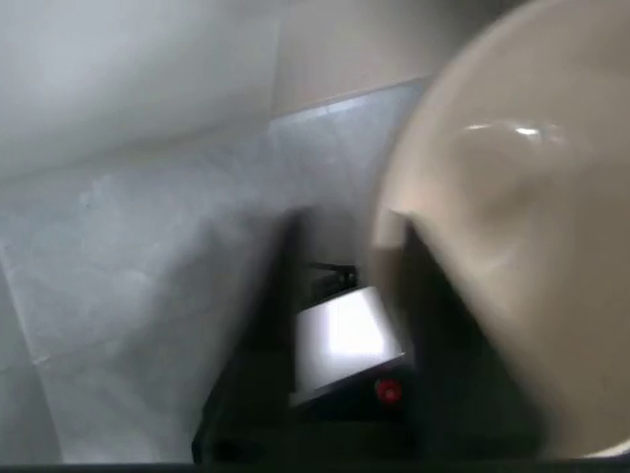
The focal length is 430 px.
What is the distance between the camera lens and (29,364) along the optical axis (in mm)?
614

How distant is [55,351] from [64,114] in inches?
16.79

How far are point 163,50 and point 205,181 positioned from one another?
1.231 ft

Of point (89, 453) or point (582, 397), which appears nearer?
point (582, 397)

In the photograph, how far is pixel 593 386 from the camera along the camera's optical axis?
13.5 centimetres

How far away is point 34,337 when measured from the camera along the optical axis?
0.625m

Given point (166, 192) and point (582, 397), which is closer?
point (582, 397)

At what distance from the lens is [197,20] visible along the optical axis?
11.30 inches

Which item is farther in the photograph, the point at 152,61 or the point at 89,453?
the point at 89,453

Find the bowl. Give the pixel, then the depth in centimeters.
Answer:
(567, 237), 15.3 centimeters

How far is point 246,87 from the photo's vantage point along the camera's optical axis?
1.371ft

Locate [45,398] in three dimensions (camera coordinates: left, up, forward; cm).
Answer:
(40.2, -24.2, 62.9)

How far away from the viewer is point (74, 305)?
0.638 metres

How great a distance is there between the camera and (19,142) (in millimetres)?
383

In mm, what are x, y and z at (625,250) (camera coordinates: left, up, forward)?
(-107, -5, 146)

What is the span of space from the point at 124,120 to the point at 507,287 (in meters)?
0.373

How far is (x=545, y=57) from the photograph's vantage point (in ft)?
0.410

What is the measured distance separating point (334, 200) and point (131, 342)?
15.36 inches
